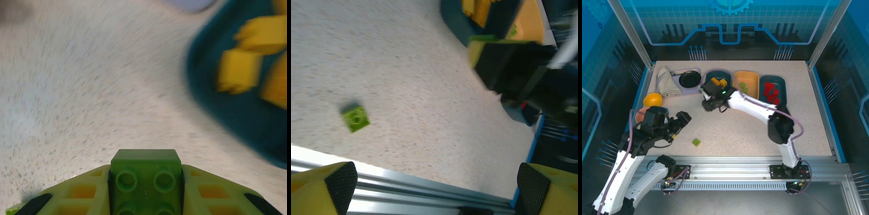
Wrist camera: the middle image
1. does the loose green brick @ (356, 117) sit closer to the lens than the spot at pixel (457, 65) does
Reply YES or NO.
YES.
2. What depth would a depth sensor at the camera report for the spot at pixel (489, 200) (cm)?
Maybe 60.4 cm.
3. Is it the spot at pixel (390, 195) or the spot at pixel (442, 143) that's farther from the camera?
It would be the spot at pixel (442, 143).
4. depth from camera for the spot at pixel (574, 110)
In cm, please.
Roughly 16.6 cm from the viewpoint.
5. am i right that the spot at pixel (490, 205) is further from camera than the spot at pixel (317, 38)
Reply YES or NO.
YES.
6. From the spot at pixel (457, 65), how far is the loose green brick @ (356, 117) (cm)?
Just about 25.1 cm.
